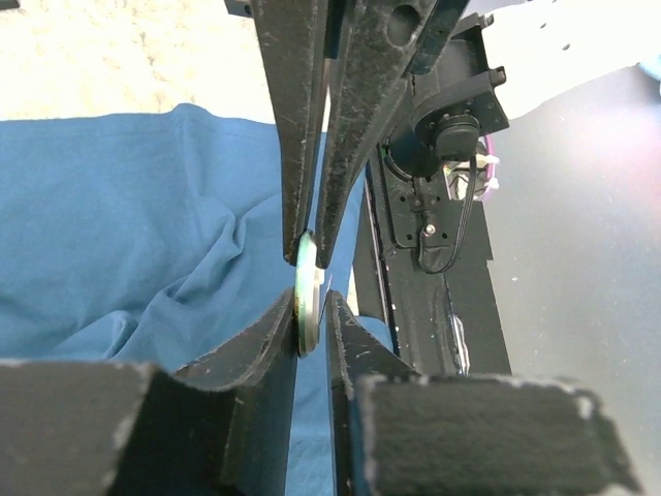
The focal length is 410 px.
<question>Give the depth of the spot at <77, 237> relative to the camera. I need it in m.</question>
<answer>The spot at <77, 237> sits about 0.323 m away.</answer>
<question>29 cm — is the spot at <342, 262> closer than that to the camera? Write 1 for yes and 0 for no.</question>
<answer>0</answer>
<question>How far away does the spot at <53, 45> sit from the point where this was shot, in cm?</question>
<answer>36.1 cm from the camera.</answer>
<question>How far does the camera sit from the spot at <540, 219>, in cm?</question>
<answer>I'd say 45.7 cm.</answer>
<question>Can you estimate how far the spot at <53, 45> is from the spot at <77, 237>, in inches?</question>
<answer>About 7.3 in.</answer>
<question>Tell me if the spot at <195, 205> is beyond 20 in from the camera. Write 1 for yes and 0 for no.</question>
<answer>0</answer>
